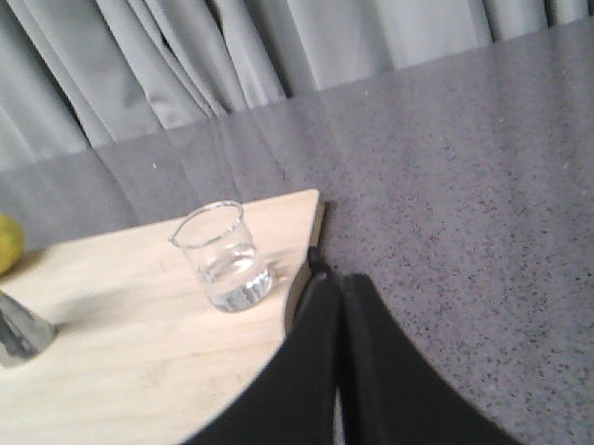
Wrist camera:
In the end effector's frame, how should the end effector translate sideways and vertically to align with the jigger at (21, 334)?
left: 8.8 inches; down: 6.6 inches
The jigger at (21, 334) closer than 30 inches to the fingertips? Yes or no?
yes
